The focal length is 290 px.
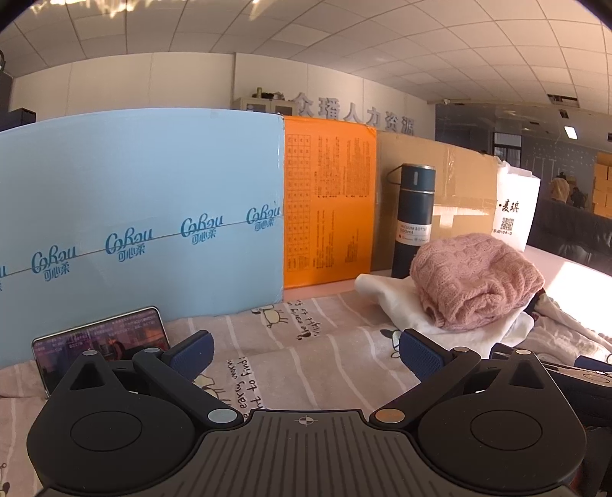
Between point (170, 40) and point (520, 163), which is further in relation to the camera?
point (520, 163)

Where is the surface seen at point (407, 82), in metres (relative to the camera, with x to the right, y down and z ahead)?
(1.800, -3.270, 4.196)

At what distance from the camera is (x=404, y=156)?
512 mm

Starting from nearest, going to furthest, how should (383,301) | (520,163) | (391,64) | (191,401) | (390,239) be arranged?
(191,401) → (383,301) → (390,239) → (391,64) → (520,163)

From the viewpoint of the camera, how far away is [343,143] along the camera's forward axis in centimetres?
45.2

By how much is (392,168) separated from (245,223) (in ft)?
1.03

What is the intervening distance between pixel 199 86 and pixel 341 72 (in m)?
2.41

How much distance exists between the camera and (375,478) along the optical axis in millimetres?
41

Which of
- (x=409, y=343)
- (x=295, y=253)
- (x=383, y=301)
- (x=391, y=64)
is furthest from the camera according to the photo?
(x=391, y=64)

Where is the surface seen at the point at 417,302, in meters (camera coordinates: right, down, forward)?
(0.137, 0.049, 0.338)

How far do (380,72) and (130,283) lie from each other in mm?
5042

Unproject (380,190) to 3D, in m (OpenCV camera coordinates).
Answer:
(0.136, -0.135, 0.511)

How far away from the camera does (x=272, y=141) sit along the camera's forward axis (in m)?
0.35

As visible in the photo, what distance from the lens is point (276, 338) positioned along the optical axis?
33.7 cm

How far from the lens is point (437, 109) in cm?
523.1

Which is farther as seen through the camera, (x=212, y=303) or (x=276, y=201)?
(x=276, y=201)

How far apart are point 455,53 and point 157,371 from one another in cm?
421.9

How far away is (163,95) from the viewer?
2.96 m

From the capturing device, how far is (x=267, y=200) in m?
0.37

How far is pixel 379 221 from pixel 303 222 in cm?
15.7

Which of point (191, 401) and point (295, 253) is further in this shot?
point (295, 253)

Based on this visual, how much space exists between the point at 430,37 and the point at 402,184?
337.7cm

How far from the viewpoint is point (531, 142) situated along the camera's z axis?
467.9cm
